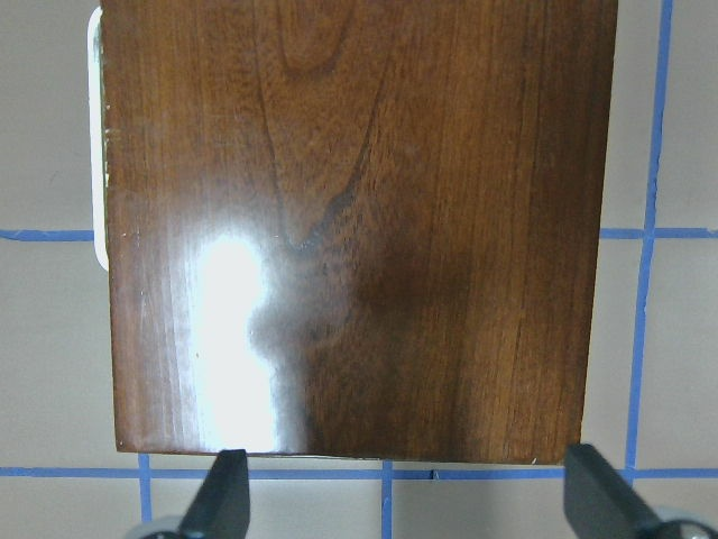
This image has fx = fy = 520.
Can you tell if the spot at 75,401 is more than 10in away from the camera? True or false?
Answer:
True.
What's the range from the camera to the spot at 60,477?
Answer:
Around 20.3in.
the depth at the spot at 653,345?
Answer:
Around 19.9in.
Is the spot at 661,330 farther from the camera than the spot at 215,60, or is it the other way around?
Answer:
The spot at 661,330.
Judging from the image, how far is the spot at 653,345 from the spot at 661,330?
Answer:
Around 0.6in.
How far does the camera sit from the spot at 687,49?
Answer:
Around 18.4in.
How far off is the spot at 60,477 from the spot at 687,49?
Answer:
Around 28.4in.
